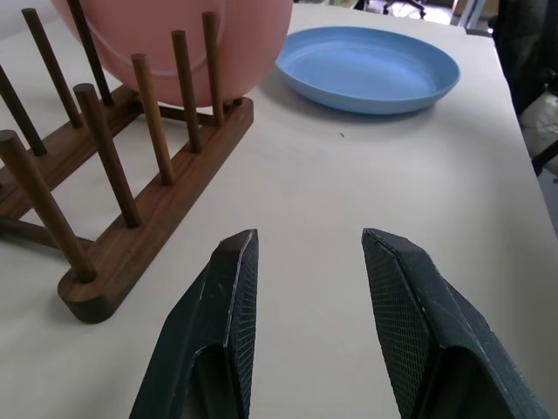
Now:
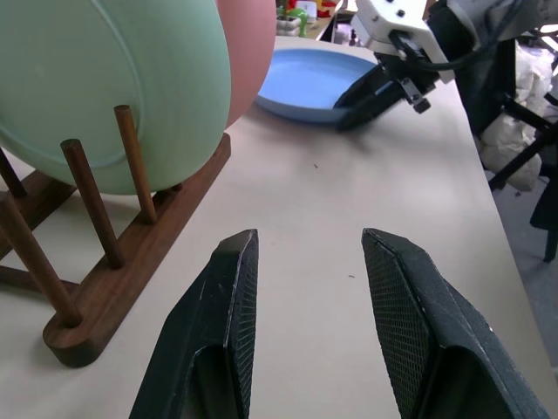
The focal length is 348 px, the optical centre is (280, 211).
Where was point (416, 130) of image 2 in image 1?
[451, 102]
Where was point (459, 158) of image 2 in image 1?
[497, 132]
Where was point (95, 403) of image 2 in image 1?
[108, 359]
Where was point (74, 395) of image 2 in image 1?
[87, 350]
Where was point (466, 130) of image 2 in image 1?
[506, 103]
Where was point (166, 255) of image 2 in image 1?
[183, 218]
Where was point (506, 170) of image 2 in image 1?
[544, 155]
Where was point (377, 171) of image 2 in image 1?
[408, 142]
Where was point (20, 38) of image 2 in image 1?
out of view
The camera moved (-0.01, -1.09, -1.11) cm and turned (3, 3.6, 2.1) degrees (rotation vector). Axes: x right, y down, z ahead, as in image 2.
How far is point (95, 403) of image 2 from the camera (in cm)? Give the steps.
In image 1: (108, 359)
Lens distortion: small
Without the rotation = (108, 359) rotated by (-3, -3.6, -2.1) degrees = (81, 394)
Parallax in x = 81 - 95 = -14 px
Pixels from centre = 81 - 280 = -199 px
Depth = (focal length * move right - pixels from centre * move ahead) / parallax = (348 * (-0.01) - (-199) * (-1.11)) / (-14) = (-3.48 - 220.89) / (-14) = -224.37 / (-14) = 16.0 cm
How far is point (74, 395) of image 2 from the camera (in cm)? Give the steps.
In image 1: (87, 350)
Lens distortion: small
Without the rotation = (87, 350) rotated by (-3, -3.6, -2.1) degrees = (58, 385)
Parallax in x = 58 - 74 = -16 px
Pixels from centre = 58 - 280 = -222 px
Depth = (focal length * move right - pixels from centre * move ahead) / parallax = (348 * (-0.01) - (-222) * (-1.11)) / (-16) = (-3.48 - 246.42) / (-16) = -249.9 / (-16) = 15.6 cm
